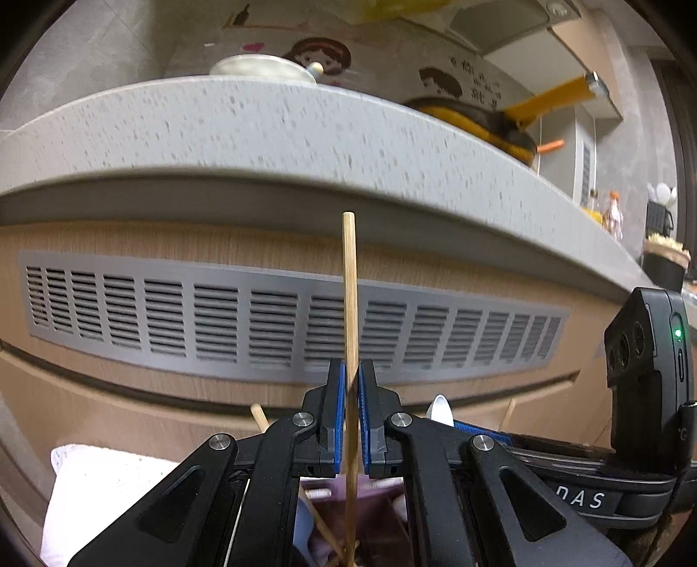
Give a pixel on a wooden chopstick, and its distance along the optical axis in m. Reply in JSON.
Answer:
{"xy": [350, 297], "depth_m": 0.114}

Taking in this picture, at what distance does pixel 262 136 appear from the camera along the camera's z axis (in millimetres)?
107

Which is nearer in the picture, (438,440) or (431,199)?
(438,440)

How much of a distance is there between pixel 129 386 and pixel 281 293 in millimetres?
151

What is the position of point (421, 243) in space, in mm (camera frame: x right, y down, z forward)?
(47, -34, 168)

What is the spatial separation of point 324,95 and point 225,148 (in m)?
0.055

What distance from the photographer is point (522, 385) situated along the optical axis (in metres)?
0.257

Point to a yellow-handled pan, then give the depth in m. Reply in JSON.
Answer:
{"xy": [501, 127], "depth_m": 0.307}

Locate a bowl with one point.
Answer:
(262, 70)

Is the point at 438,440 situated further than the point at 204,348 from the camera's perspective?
No

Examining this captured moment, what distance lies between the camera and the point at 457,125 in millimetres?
327

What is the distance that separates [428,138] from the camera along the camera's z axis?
0.410 ft

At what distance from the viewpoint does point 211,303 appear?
147 millimetres

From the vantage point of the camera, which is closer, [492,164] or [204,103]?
[204,103]

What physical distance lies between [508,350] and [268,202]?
0.243 meters

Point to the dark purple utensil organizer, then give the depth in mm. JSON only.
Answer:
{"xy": [384, 515], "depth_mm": 135}

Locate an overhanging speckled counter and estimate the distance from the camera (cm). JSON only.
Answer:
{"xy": [305, 140], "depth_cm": 11.2}

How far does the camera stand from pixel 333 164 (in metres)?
0.119

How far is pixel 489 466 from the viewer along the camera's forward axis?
52mm

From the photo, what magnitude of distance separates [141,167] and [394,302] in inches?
6.88

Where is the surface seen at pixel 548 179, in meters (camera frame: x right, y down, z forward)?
(0.777, -0.452, 0.759)

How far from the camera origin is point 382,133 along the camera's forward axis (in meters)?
0.119

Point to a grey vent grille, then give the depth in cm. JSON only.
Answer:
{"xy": [270, 323], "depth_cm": 16.1}
